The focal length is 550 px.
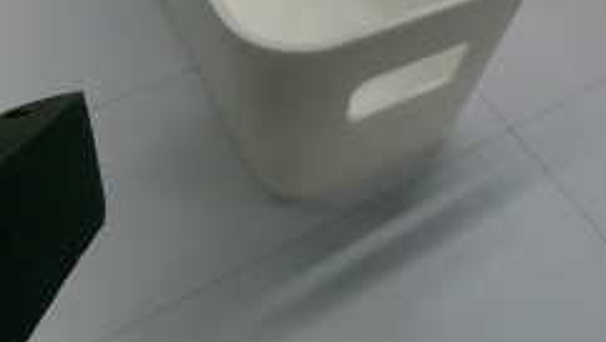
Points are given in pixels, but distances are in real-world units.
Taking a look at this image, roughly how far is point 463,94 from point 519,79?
0.224 ft

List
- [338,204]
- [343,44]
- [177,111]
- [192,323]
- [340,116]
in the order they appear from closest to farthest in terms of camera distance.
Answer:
[343,44] < [340,116] < [192,323] < [338,204] < [177,111]

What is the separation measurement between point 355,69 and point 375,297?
0.089 meters

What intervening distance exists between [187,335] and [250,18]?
5.73 inches

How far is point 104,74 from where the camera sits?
241 mm

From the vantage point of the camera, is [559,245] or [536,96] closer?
[559,245]

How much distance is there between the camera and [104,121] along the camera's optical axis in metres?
0.228

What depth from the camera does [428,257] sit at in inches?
7.84

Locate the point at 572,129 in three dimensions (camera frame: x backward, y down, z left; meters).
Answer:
(-0.228, -0.018, -0.116)

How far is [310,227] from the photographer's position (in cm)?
20.5

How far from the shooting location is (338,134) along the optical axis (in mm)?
169

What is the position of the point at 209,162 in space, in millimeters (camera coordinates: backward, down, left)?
(-219, -4, 37)

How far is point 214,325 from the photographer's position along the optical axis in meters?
0.187

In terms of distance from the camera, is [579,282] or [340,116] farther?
[579,282]

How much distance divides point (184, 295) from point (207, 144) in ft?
0.204

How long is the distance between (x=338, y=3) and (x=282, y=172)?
0.373 feet

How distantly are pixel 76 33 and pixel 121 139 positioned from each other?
0.064 m

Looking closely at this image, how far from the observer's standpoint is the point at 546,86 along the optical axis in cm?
23.9

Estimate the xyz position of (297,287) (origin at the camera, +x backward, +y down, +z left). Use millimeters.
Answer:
(-193, 41, 2)

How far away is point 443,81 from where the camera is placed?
17.3 centimetres

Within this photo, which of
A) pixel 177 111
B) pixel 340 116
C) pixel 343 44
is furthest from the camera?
pixel 177 111

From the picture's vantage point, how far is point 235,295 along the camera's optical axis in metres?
0.192

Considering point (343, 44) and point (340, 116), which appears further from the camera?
point (340, 116)
